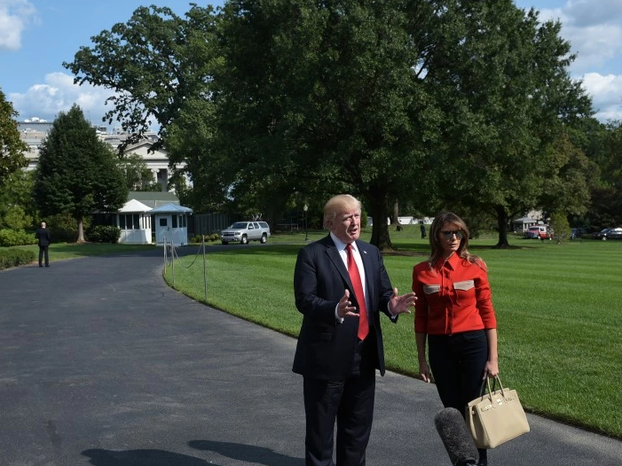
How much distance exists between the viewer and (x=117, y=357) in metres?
10.5

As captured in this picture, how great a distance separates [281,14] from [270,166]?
25.4ft

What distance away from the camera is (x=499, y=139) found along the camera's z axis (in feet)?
128

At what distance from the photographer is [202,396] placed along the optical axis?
8085mm

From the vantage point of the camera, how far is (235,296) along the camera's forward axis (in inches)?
747

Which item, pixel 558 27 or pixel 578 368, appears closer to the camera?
pixel 578 368

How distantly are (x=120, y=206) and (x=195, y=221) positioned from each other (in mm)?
9359

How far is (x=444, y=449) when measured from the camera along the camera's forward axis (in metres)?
6.21

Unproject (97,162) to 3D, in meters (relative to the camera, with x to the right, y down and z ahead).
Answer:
(-18.85, -6.22, 66.48)

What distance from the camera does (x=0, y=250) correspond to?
3394 centimetres

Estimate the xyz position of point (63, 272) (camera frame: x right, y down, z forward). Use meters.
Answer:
(-9.66, 1.54, 29.28)

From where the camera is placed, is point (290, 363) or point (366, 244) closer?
point (366, 244)

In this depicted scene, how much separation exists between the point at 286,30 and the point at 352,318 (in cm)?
3553

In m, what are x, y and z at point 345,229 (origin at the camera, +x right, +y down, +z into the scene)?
(0.21, -0.02, 4.73)

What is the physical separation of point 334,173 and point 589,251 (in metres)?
17.3

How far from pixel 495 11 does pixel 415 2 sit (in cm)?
413

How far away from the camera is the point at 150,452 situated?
608cm

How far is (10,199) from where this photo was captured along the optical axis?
6957 centimetres

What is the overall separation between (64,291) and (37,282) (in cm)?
393

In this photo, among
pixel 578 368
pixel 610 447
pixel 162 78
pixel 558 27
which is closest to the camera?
pixel 610 447

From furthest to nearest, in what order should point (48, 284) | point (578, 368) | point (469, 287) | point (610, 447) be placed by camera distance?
point (48, 284) > point (578, 368) > point (610, 447) > point (469, 287)

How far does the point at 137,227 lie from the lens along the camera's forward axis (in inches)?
2708

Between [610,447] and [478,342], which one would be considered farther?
[610,447]
